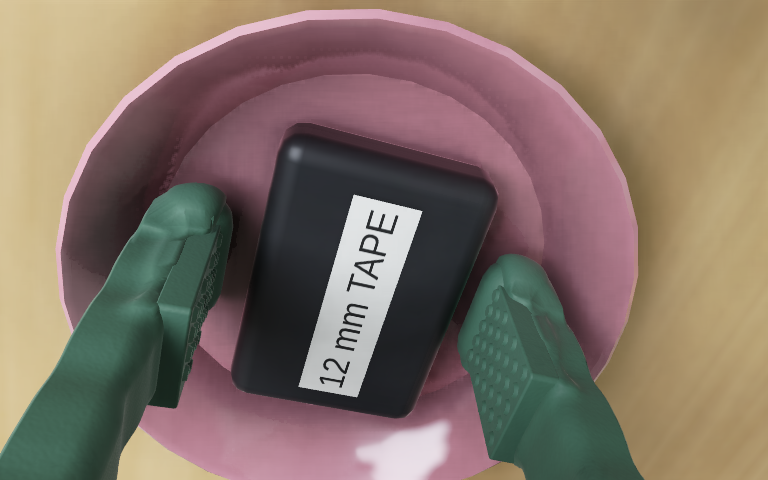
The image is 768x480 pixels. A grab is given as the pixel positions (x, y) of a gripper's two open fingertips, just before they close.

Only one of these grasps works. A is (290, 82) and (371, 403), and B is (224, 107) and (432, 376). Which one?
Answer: A

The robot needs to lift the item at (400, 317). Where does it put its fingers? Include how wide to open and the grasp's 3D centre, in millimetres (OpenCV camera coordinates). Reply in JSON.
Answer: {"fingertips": [[209, 347], [513, 150]], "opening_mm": 88, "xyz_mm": [-8, 4, 139]}

